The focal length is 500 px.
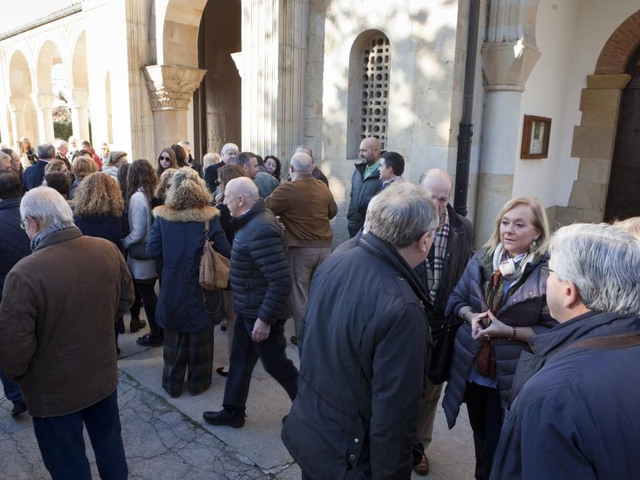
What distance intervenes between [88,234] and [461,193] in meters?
3.85

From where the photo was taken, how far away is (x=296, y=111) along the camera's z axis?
21.7 ft

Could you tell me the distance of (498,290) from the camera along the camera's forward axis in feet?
7.87

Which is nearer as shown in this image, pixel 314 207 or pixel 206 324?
pixel 206 324

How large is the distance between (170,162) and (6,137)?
16.3 m

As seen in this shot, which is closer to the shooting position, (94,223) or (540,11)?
(94,223)

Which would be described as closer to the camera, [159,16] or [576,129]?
[576,129]

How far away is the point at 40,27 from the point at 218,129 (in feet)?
26.3

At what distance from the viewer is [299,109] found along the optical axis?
21.8 feet

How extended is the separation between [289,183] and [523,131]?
10.0 ft

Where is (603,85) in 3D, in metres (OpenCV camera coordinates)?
(3.70, -2.02, 6.40)

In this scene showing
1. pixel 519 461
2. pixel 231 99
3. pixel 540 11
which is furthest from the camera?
pixel 231 99

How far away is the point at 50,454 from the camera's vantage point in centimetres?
243

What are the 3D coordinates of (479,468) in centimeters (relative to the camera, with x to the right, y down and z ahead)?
(85, 122, 264)

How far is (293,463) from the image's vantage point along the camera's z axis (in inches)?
120

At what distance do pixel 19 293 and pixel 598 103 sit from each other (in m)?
6.90

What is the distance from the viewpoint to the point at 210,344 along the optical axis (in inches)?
154

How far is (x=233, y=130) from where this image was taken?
12633mm

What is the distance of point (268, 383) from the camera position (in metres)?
4.07

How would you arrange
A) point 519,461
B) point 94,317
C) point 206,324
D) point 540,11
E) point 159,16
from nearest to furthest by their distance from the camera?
point 519,461 < point 94,317 < point 206,324 < point 540,11 < point 159,16

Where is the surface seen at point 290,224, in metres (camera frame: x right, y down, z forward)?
(-0.27, -0.15, 4.57)

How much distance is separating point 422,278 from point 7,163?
4419mm

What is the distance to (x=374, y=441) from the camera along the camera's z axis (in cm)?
172
